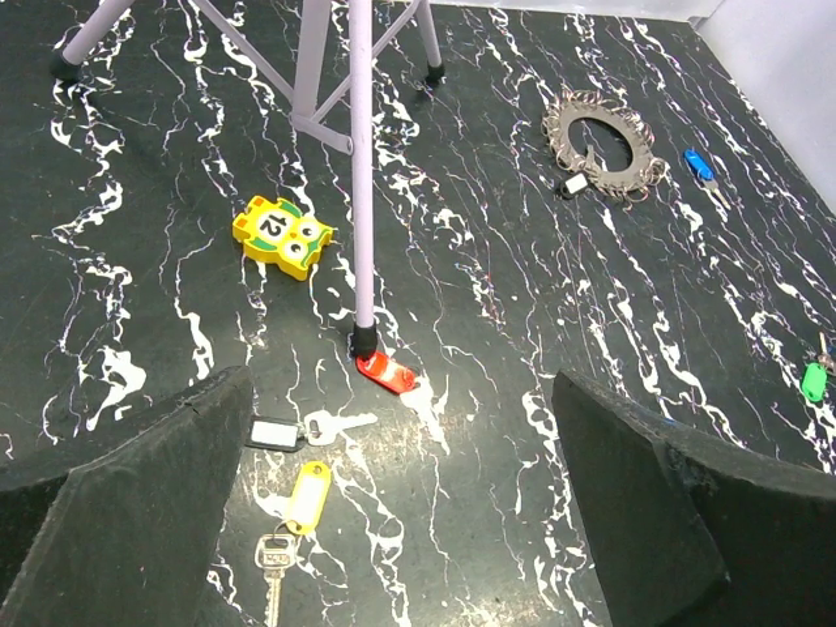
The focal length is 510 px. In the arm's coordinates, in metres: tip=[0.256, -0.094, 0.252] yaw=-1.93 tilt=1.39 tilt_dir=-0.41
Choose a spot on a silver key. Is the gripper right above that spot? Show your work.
Silver key: pixel (323, 425)
Where the gripper would land: (306, 504)
Gap right in the picture ≈ 0.007 m
Gap up in the picture ≈ 0.055 m
Picture right, in the arm's axes = (cos(yaw), sin(yaw)) = (cos(-1.93), sin(-1.93)) = (-0.352, -0.936)
Picture up, in the arm's axes = (-sin(yaw), cos(yaw)) = (0.936, -0.352)
Move = gap right · picture right + gap up · picture up = 0.007 · (-0.352, -0.936) + 0.055 · (0.936, -0.352) = (0.049, -0.026) m
New position = tip + move = (0.256, -0.094) + (0.049, -0.026) = (0.305, -0.120) m
Length of the move = √(0.049² + (-0.026)²) = 0.055 m
Lined up (within 0.02 m)? 0.055 ≥ 0.02, so no
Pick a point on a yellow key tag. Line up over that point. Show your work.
Yellow key tag: pixel (315, 476)
Where the gripper would land: (306, 504)
Gap right in the picture ≈ 0.005 m
Gap up in the picture ≈ 0.019 m
Picture right, in the arm's axes = (cos(yaw), sin(yaw)) = (cos(-1.93), sin(-1.93)) = (-0.352, -0.936)
Picture up, in the arm's axes = (-sin(yaw), cos(yaw)) = (0.936, -0.352)
Move = gap right · picture right + gap up · picture up = 0.005 · (-0.352, -0.936) + 0.019 · (0.936, -0.352) = (0.016, -0.011) m
New position = tip + move = (0.256, -0.094) + (0.016, -0.011) = (0.272, -0.105) m
Length of the move = √(0.016² + (-0.011)²) = 0.019 m
Lined up to begin with (within 0.02 m)? 0.019 < 0.02, so yes
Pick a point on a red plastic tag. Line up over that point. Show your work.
Red plastic tag: pixel (384, 371)
Where the gripper would land: (306, 504)
Gap right in the picture ≈ 0.052 m
Gap up in the picture ≈ 0.102 m
Picture right, in the arm's axes = (cos(yaw), sin(yaw)) = (cos(-1.93), sin(-1.93)) = (-0.352, -0.936)
Picture up, in the arm's axes = (-sin(yaw), cos(yaw)) = (0.936, -0.352)
Move = gap right · picture right + gap up · picture up = 0.052 · (-0.352, -0.936) + 0.102 · (0.936, -0.352) = (0.077, -0.085) m
New position = tip + move = (0.256, -0.094) + (0.077, -0.085) = (0.333, -0.179) m
Length of the move = √(0.077² + (-0.085)²) = 0.115 m
Lined up to begin with (within 0.02 m)? 0.115 ≥ 0.02, so no
